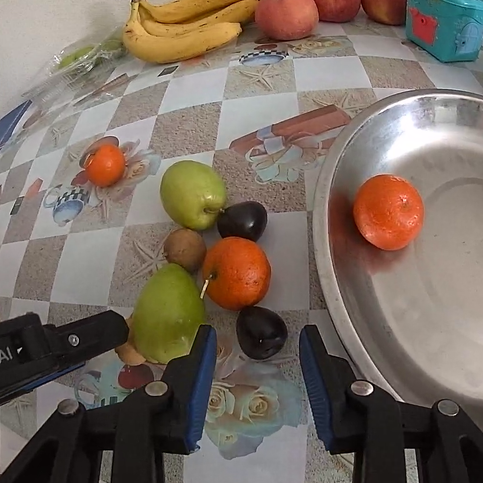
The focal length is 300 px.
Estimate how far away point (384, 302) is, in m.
0.144
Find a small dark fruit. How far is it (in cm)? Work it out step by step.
Position in the image: (260, 329)
Edge pixels: (236, 333), (287, 333)
Span in the image = 287 - 236 = 51 px
Physical span: about 2.4 cm
Distance = focal length * physical span / span in the image = 300 * 2.4 / 51 = 14.1 cm
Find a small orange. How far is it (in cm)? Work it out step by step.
Position in the image: (236, 266)
Edge pixels: (223, 238), (248, 306)
Span in the image = sqrt((248 - 223)^2 + (306 - 238)^2) = 72 px
Physical span: about 3.6 cm
Distance = focal length * physical span / span in the image = 300 * 3.6 / 72 = 15.0 cm
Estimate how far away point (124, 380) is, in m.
0.157
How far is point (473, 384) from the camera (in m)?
0.115
